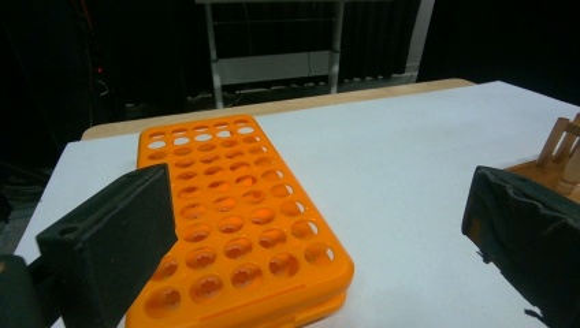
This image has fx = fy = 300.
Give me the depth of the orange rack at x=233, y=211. 217 mm
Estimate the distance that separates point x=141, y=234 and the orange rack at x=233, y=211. 145 mm
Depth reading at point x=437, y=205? 296 mm
